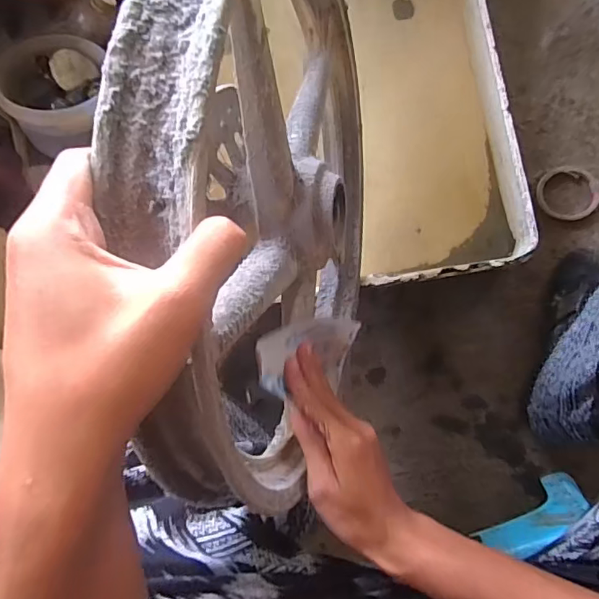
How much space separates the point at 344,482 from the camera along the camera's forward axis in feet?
1.32

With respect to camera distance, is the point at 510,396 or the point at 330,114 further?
the point at 510,396

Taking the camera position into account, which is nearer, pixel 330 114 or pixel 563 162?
pixel 330 114

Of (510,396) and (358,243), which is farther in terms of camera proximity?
(510,396)

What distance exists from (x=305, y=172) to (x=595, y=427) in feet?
1.46

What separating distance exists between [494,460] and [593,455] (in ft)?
0.47

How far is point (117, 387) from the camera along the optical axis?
19.4cm

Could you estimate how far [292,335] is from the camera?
44.6 centimetres

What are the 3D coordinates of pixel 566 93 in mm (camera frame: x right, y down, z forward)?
(423, -326, 701)

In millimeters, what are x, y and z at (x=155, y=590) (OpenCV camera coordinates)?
(-81, 165, 328)

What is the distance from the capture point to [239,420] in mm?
651

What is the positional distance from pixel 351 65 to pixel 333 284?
263 mm

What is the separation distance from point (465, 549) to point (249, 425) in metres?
0.33

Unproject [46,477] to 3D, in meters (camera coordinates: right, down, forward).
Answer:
(-0.085, 0.059, 0.192)

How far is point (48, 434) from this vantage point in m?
0.19

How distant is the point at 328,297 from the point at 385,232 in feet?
0.57

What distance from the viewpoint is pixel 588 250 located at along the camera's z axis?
27.09 inches

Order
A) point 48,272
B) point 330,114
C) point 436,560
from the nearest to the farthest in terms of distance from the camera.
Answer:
point 48,272 → point 436,560 → point 330,114

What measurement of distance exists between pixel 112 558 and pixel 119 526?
0.01m

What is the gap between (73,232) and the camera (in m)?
0.20

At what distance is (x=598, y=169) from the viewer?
0.69 metres

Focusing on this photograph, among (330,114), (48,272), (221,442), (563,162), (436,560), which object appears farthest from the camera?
(563,162)

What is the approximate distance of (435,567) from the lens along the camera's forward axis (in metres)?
0.39
